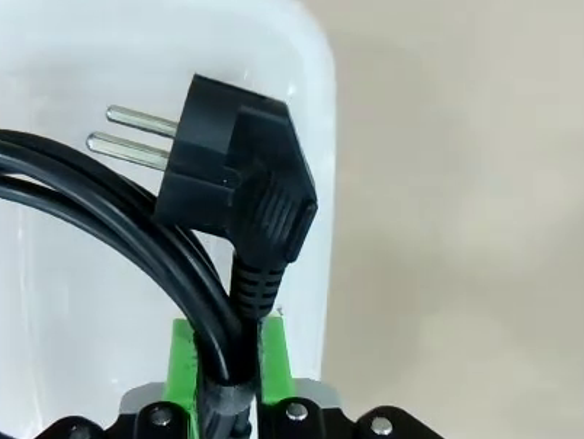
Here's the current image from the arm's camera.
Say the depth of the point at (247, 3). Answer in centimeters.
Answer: 17.8 centimeters
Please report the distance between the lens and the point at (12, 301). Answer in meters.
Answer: 0.296 meters
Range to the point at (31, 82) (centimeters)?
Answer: 27.0 centimeters
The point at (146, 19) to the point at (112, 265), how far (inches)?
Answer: 6.2 inches
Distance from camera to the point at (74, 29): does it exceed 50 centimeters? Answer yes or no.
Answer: No
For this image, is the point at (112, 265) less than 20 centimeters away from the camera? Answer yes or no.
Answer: No
